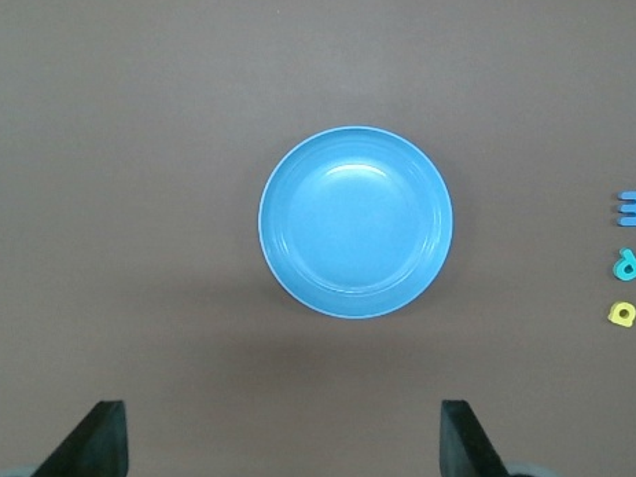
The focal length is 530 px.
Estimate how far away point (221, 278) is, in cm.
57.3
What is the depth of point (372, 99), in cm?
55.7
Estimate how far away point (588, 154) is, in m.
0.56
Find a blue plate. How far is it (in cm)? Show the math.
Pixel: (356, 205)
Opposite edges: (287, 290), (423, 154)
Size in the image = sqrt((423 - 287)**2 + (290 - 154)**2) = 192 px
Real size ~ 19.6 cm
Distance = focal length * real size / size in the image = 530 * 19.6 / 192 = 54.1 cm
